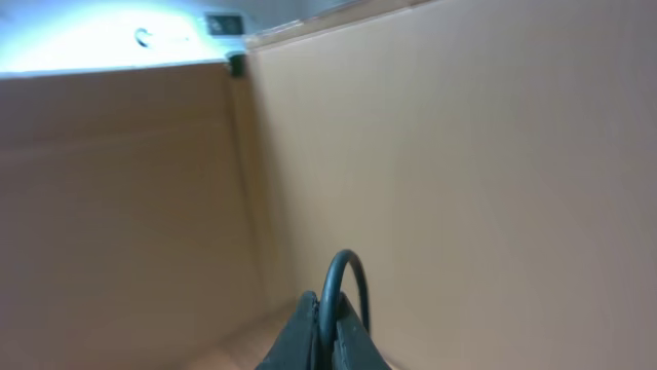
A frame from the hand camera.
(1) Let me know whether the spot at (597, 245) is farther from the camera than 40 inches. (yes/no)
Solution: no
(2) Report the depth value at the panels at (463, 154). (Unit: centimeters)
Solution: The depth is 52.5 centimeters.
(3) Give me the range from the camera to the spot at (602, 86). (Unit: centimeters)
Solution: 38.5 centimeters from the camera.
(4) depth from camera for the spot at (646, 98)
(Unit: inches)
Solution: The depth is 14.1 inches.
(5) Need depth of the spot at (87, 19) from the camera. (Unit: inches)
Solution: Approximately 52.6 inches.
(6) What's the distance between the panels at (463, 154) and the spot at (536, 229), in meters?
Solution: Straight line: 0.149 meters.
